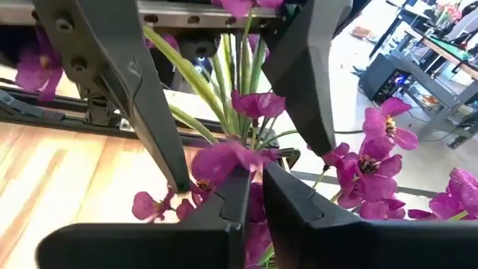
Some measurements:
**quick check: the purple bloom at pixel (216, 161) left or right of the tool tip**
Left.

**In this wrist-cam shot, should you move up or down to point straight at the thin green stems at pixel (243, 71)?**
Up.

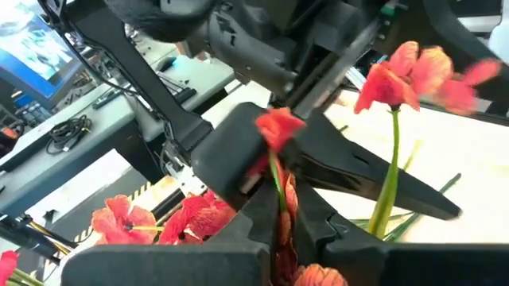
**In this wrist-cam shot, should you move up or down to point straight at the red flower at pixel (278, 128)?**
Up.

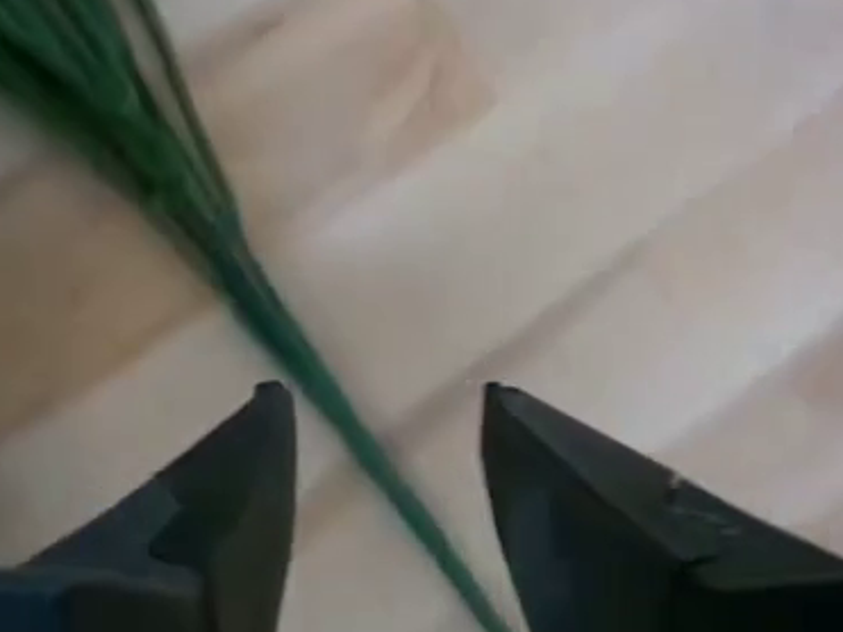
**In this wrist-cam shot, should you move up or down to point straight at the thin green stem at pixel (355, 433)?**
Down.

